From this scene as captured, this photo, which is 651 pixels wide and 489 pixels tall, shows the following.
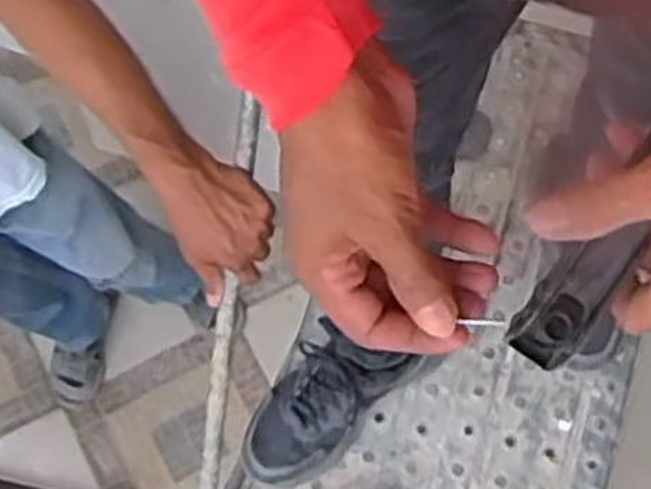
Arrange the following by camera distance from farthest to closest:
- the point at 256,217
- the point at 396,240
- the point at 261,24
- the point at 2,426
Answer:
the point at 2,426
the point at 256,217
the point at 396,240
the point at 261,24

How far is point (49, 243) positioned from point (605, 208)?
1.164 m

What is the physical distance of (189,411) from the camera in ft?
6.977

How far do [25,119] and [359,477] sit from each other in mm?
642

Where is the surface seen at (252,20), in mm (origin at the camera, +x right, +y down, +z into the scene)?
(-26, -82, 372)

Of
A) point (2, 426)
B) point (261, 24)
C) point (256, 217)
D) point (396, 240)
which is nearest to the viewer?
point (261, 24)

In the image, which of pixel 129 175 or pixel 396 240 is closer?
pixel 396 240

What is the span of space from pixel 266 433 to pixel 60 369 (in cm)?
103.5

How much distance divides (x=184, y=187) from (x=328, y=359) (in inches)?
10.47

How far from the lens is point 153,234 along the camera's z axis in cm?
176.8

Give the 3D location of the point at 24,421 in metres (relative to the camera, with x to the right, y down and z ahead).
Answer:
(-0.604, 0.361, 2.055)

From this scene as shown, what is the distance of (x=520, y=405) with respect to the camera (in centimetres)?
117.4

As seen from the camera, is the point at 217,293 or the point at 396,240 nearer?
the point at 396,240

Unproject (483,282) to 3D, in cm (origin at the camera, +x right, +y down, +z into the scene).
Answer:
(7.2, 1.7, 43.9)

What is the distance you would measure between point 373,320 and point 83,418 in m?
1.746

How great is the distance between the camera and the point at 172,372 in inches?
83.91

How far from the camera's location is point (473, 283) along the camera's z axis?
435 millimetres

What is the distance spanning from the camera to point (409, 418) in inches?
46.47

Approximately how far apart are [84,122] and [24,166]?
88.0 cm

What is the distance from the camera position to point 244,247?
974mm

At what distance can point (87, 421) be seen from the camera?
6.773ft

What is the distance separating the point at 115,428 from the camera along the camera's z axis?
2086mm
